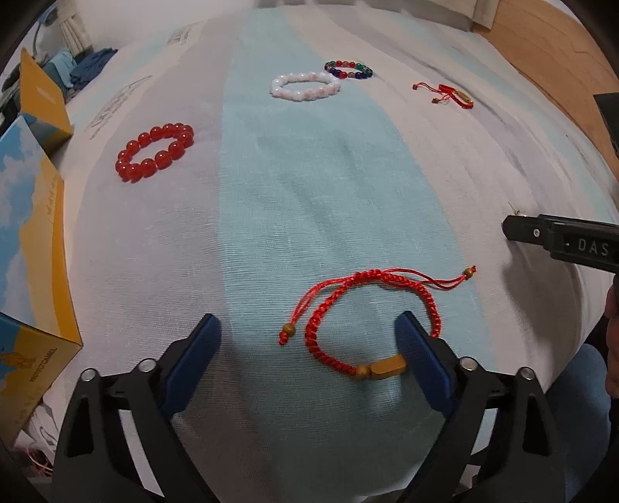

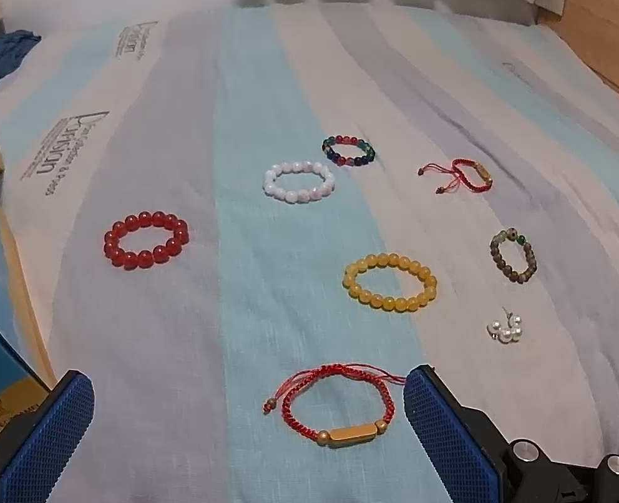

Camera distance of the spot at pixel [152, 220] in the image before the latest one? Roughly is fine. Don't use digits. Thirteen centimetres.
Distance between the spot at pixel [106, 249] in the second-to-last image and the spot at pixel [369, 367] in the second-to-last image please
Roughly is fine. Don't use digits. Eighteen centimetres.
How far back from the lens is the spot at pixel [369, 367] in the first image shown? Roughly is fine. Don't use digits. Ten centimetres.
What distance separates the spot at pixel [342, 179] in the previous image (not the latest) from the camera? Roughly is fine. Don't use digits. Fifteen centimetres.
